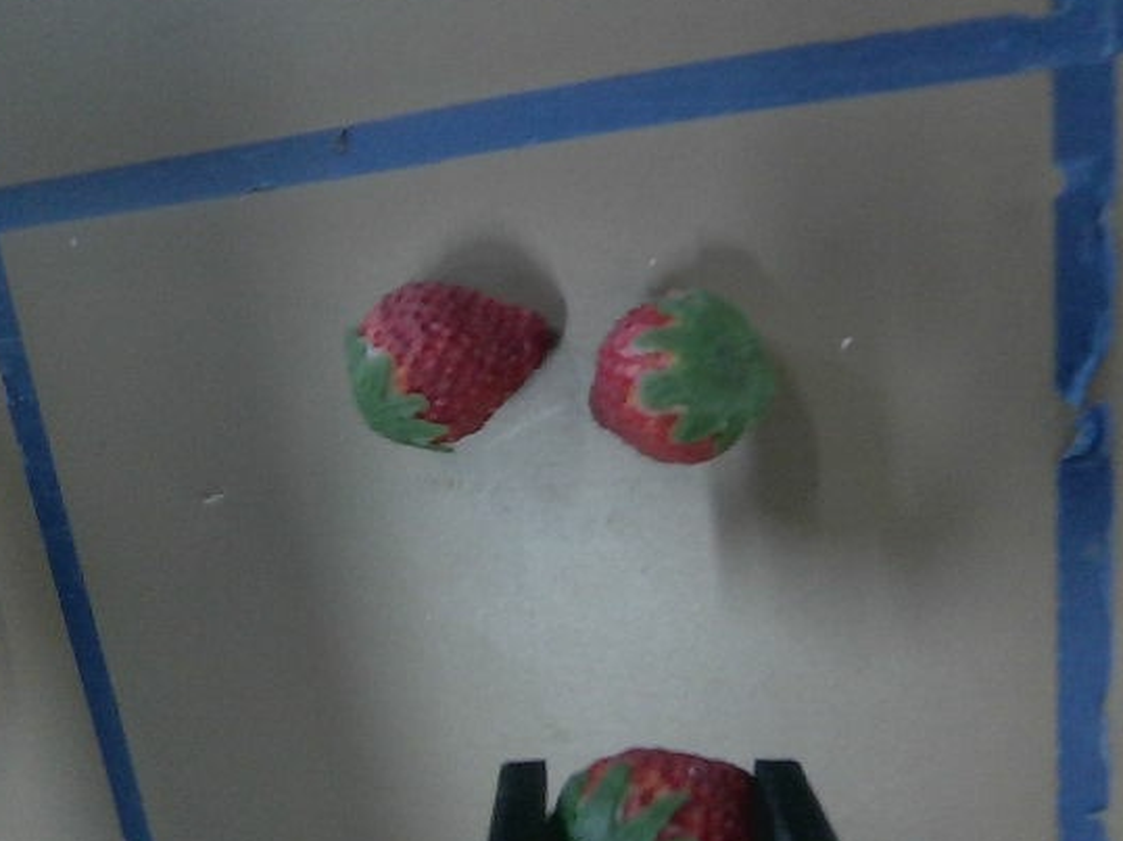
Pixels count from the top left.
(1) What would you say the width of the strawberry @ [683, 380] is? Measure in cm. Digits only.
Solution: 2.9
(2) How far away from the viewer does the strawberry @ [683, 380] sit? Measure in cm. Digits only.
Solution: 16.3
